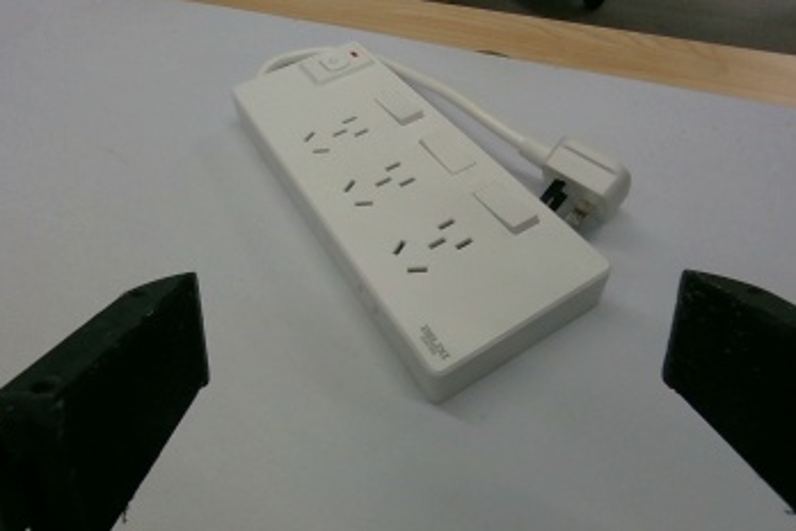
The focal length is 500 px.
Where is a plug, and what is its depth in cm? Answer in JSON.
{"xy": [588, 177], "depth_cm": 21.3}
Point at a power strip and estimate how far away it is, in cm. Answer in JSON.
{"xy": [470, 268], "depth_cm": 19.7}
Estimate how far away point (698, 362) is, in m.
0.087
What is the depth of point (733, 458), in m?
0.170
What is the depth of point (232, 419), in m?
0.192
